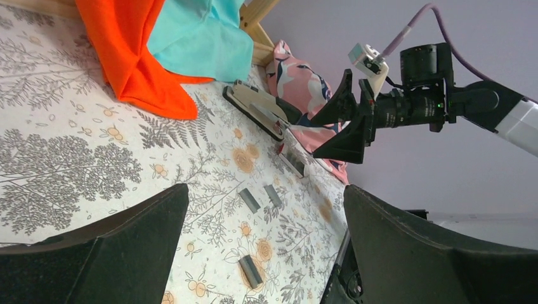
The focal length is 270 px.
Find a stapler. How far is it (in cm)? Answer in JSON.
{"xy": [264, 114], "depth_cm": 54.6}
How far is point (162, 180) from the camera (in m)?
0.299
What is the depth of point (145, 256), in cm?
9.8
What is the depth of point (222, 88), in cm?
50.5
